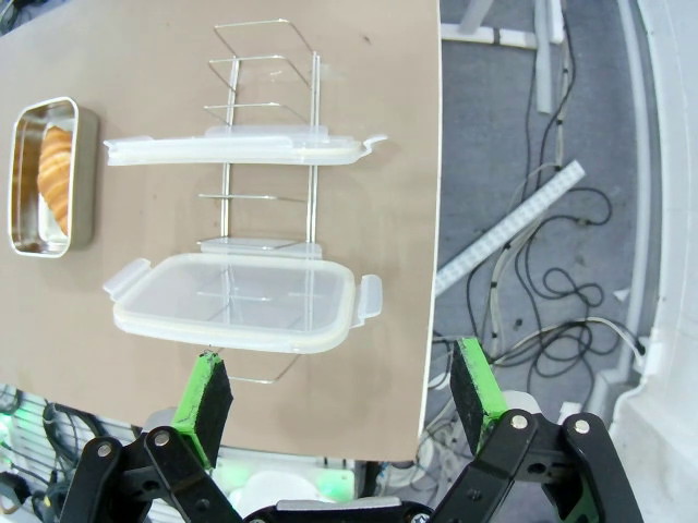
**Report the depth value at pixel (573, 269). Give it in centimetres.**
approximately 122.6 cm

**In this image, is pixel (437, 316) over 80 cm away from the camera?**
yes

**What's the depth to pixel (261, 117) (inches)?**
approximately 14.8 in

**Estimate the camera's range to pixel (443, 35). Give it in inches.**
approximately 44.8 in

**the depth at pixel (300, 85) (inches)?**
approximately 14.5 in

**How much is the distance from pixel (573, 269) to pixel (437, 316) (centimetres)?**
approximately 50.8 cm

